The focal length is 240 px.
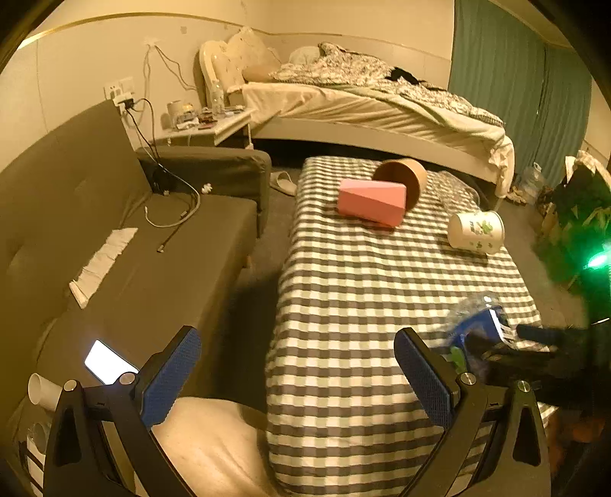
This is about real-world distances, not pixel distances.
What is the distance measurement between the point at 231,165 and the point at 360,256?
60.0cm

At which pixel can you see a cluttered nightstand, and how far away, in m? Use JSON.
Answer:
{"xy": [206, 122], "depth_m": 0.913}

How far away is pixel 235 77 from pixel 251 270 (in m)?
1.36

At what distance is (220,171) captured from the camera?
73.1 cm

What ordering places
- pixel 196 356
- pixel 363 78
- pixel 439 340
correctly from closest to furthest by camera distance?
pixel 196 356 → pixel 439 340 → pixel 363 78

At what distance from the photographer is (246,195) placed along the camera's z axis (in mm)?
763

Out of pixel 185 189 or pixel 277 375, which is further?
pixel 185 189

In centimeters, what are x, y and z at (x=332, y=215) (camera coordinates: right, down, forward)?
(5.5, -7.1, 35.4)

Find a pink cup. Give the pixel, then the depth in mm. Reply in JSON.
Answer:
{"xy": [372, 203], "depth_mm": 310}

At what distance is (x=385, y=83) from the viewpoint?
3.633ft

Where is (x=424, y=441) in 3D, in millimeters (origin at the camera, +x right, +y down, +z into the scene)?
(117, 164, 143)

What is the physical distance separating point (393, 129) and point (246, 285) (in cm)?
119.0

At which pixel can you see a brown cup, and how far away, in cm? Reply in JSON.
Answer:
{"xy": [405, 178], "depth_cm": 32.0}

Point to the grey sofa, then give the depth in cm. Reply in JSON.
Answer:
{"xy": [153, 268], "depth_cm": 54.2}

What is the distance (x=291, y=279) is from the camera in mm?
271

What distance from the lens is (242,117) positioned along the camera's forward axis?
102.6 centimetres

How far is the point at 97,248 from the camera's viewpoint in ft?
1.89

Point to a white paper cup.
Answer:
[44, 390]

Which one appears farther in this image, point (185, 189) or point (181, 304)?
point (185, 189)

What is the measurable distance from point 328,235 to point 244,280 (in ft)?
2.11

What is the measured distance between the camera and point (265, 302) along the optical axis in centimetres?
84.7

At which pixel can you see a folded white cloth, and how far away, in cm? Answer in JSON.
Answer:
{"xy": [103, 260], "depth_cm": 54.3}

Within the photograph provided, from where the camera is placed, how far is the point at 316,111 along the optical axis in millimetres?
1178
